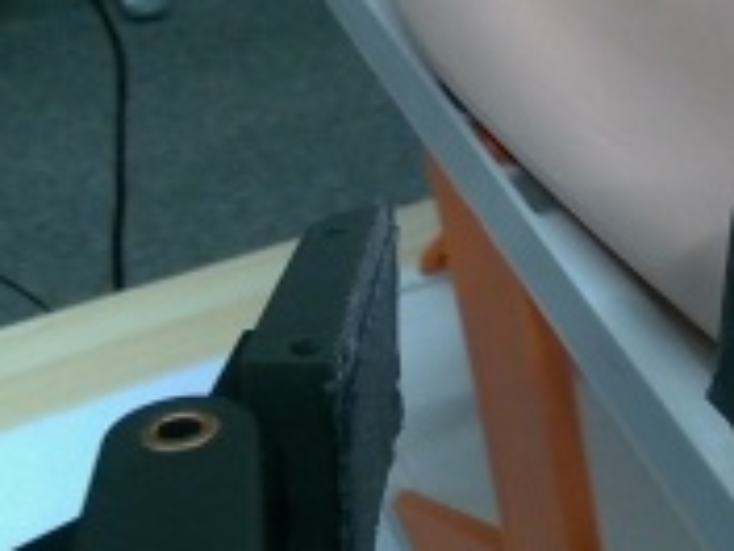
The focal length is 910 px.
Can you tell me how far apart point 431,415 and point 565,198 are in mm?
179

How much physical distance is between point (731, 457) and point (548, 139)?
5.4 cm

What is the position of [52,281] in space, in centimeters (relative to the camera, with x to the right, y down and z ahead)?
(-39.2, 0.5, 121.2)

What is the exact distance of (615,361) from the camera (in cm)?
12.5

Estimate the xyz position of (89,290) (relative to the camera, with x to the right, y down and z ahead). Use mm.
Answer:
(-345, 16, 1207)

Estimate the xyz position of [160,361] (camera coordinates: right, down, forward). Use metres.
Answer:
(-0.073, 0.031, 0.345)

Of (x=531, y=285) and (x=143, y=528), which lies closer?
(x=143, y=528)

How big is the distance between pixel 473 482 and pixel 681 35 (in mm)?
209

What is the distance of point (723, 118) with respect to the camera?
3.88 inches

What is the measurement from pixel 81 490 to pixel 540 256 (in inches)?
8.24

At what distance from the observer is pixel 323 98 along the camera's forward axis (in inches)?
57.29

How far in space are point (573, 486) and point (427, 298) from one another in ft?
0.58

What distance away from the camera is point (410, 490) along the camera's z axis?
278 mm

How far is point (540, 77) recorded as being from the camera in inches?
5.15

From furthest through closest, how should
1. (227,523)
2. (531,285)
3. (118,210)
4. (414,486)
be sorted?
1. (118,210)
2. (414,486)
3. (531,285)
4. (227,523)

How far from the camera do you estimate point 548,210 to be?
0.14 metres

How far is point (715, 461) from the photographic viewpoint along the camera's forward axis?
0.365 ft

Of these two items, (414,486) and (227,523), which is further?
(414,486)

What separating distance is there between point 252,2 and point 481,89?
1555 millimetres

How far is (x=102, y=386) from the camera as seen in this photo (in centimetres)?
33.8

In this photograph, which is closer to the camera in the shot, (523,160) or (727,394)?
(727,394)

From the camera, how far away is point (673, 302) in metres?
0.13

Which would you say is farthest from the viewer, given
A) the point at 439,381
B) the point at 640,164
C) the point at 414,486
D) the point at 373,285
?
the point at 439,381
